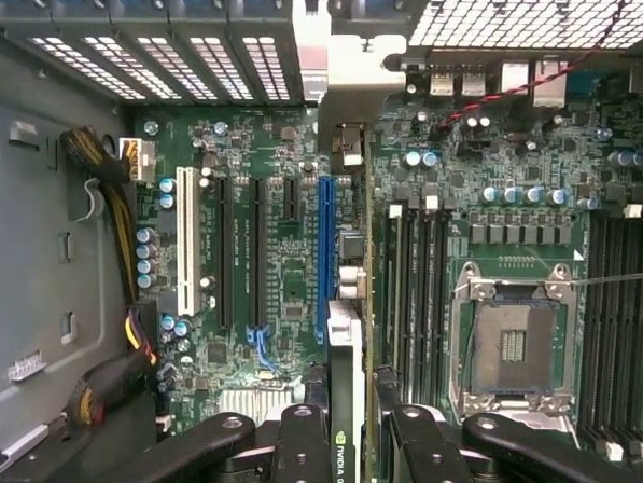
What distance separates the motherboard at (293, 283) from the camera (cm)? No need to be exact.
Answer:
26
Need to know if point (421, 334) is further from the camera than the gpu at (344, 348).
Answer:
Yes
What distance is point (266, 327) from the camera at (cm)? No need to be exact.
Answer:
26
